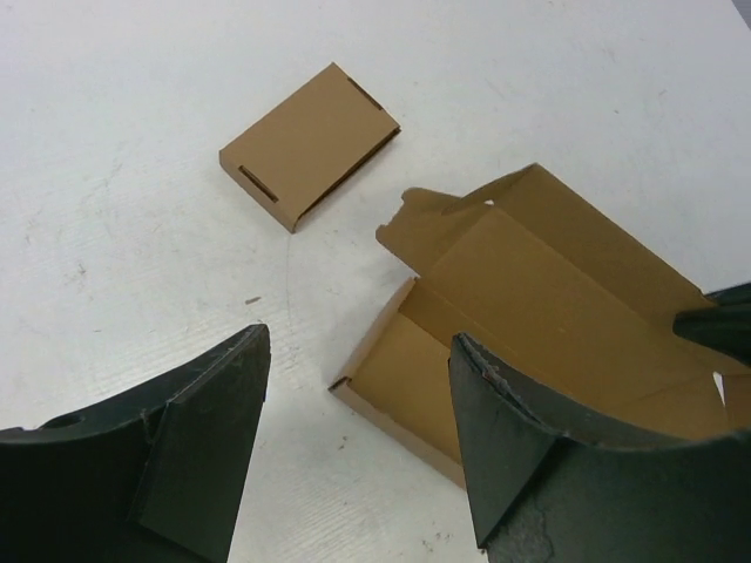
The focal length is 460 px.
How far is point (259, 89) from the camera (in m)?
0.402
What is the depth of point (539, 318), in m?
0.304
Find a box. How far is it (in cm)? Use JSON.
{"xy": [322, 134], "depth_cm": 37.6}
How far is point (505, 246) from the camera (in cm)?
28.1
